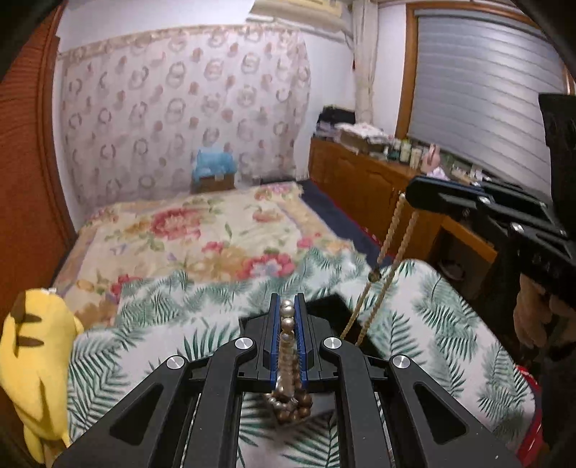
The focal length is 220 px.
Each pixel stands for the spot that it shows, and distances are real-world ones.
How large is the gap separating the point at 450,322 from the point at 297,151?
2.130 metres

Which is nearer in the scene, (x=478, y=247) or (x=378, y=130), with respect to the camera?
(x=478, y=247)

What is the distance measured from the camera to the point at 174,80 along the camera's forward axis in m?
1.234

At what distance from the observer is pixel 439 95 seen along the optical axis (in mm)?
1150

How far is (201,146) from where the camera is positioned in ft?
5.573

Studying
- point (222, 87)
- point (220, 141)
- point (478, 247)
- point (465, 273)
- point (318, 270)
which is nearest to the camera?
point (318, 270)

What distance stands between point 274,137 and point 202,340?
1998 mm

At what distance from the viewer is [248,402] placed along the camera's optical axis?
19.7cm

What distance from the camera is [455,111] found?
1085mm

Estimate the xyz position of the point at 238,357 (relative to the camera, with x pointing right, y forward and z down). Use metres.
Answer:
(-0.018, 0.071, 0.040)

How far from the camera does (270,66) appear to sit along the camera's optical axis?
148.2 cm

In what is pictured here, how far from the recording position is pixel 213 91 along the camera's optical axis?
1451 millimetres

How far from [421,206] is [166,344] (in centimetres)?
30.7

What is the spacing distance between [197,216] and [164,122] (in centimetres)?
109.6

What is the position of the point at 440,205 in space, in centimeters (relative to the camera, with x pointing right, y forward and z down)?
(8.6, 10.2, -2.2)

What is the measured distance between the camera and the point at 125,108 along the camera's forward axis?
1157 mm

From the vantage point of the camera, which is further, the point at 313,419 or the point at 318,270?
the point at 318,270

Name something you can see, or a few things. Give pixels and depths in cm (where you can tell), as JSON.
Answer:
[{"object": "leaf-print cloth", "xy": [450, 324], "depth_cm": 29.1}, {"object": "floral bed", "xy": [202, 238], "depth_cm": 90.5}, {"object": "black tray", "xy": [324, 304], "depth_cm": 26.7}, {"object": "wooden cabinet", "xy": [360, 180], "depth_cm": 163.5}, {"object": "pearl bead strand", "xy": [287, 326]}, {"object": "yellow plush toy", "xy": [32, 360]}]
